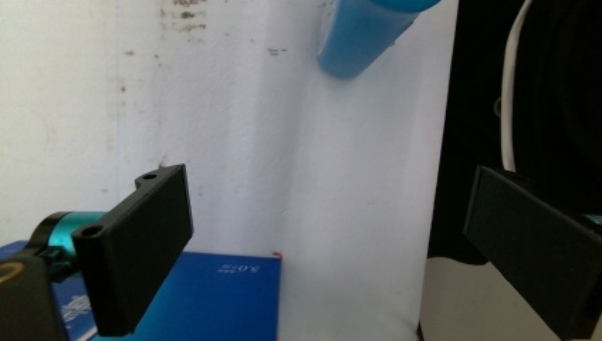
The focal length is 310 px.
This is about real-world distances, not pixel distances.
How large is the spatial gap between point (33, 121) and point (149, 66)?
0.12 m

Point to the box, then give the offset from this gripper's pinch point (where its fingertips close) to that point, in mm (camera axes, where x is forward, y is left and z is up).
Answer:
(215, 299), offset (100, 69, -82)

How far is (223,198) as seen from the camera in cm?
28.6

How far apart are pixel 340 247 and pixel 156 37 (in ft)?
0.83

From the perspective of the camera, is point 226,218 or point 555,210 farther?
point 226,218

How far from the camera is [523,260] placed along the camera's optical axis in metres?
0.08

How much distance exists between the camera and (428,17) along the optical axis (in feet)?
0.91

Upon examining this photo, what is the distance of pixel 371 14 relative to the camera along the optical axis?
141mm

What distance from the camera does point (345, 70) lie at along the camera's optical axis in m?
0.25

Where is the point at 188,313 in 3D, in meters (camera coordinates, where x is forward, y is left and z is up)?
(0.194, 0.072, -0.090)

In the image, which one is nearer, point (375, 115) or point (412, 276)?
point (375, 115)

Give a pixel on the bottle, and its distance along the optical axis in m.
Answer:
(362, 31), 0.162 m

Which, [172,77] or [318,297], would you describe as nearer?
[172,77]

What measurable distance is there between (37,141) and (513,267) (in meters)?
0.35

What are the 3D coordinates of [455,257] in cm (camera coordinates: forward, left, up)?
(41.1, -20.6, -11.7)

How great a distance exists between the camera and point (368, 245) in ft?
0.98

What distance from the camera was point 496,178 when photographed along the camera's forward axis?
91 mm

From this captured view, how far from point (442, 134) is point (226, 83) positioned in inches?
8.08

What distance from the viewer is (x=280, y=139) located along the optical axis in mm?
283
